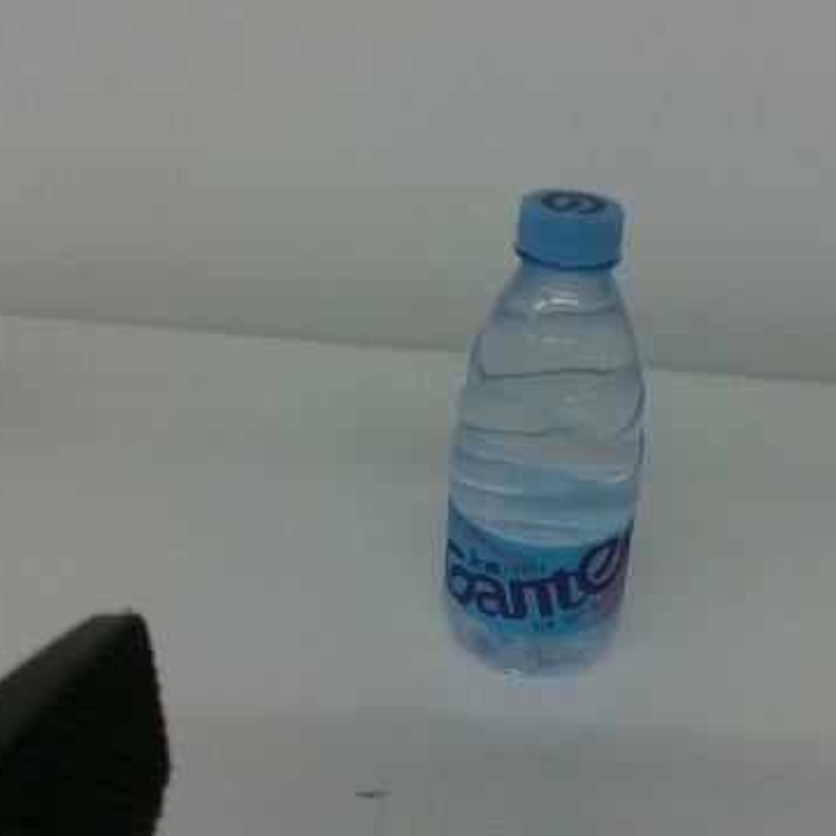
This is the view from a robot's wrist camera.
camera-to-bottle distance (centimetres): 33
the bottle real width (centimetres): 6
